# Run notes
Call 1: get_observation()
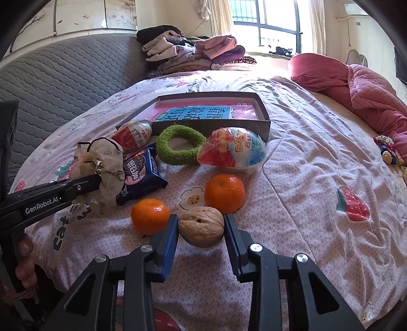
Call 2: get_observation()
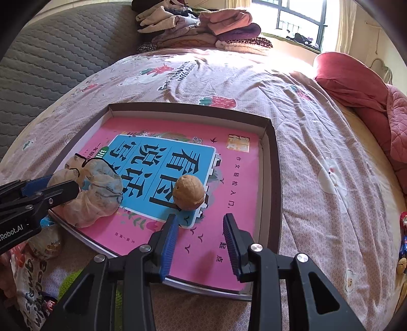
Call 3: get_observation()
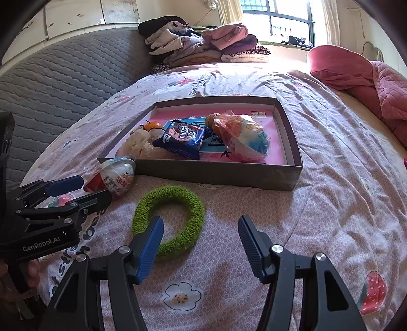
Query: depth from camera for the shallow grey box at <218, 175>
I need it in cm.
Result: Depth: 17.7 cm.
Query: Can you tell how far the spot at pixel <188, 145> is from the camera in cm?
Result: Somewhere near 19.8 cm.
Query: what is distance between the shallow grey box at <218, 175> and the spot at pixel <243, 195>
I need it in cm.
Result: roughly 3.6 cm
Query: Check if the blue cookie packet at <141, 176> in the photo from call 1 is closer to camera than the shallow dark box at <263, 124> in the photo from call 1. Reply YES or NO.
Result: YES
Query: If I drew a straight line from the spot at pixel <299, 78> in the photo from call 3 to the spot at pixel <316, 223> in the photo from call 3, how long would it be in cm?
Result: Just about 64.4 cm.
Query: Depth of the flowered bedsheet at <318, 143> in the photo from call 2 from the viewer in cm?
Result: Depth: 22.0 cm.
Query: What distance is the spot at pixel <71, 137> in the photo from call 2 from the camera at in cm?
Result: It's about 23.3 cm away.
